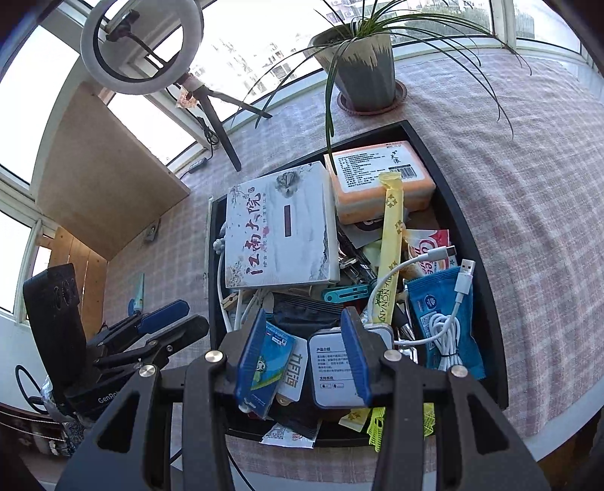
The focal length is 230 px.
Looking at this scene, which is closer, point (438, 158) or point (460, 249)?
point (460, 249)

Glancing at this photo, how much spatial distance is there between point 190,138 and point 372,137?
1.630 ft

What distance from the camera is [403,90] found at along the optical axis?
314 millimetres

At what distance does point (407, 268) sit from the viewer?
0.198m

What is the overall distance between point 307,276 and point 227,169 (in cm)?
36.2

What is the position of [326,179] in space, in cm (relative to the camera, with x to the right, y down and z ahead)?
(2.4, -7.5, 22.9)

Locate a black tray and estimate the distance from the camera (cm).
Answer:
(487, 302), 15.4 cm

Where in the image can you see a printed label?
[330,374]

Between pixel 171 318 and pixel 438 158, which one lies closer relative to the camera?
pixel 171 318

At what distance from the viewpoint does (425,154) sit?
0.226 metres

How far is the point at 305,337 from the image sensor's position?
0.210 meters

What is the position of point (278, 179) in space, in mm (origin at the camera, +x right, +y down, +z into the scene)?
(-27, -78, 238)

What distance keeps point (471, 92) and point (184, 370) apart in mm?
525

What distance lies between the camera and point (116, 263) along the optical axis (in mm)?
628

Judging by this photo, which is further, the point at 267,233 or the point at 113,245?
the point at 113,245

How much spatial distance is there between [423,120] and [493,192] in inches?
6.41

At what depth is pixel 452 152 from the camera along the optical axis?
0.253 meters

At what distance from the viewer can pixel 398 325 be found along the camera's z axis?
18.3cm

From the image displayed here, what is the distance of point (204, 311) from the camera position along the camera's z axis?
35.6cm
